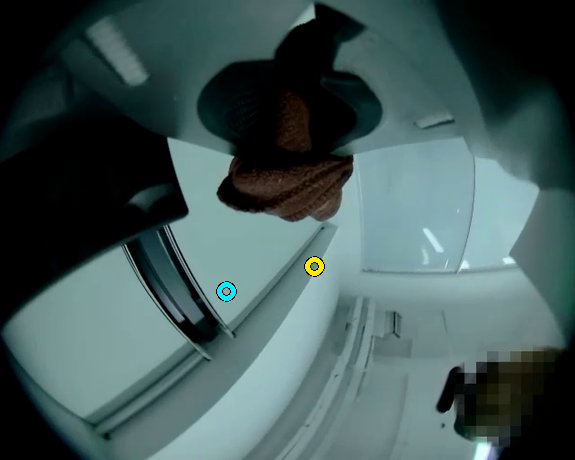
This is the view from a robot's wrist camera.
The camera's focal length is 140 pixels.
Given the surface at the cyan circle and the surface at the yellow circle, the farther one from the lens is the surface at the yellow circle.
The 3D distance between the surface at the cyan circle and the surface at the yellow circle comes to 584 millimeters.
